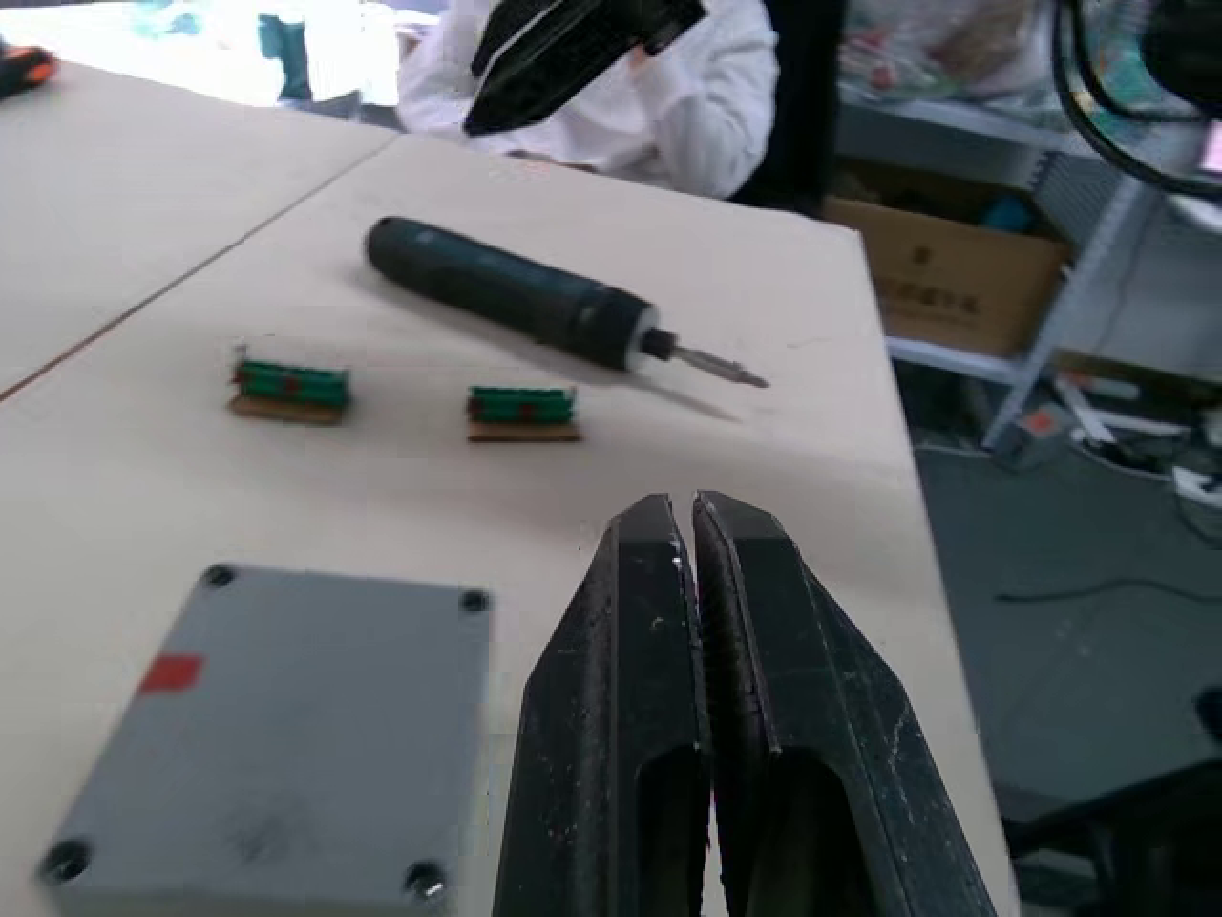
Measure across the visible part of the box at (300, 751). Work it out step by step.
Actual size ≈ 7.4 cm
Edge pixels: (110, 737), (481, 766)
Size in pixels = √((481 - 110)² + (766 - 737)²) = 372 px
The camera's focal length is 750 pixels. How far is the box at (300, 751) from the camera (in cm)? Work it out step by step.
Depth = focal length · actual size / size in pixels = 750 · 7.4 / 372 = 14.9 cm
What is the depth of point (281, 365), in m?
0.320
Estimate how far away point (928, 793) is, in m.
0.059
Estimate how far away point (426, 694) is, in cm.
16.9
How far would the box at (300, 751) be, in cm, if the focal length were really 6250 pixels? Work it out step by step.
Depth = focal length · actual size / size in pixels = 6250 · 7.4 / 372 = 124.3 cm
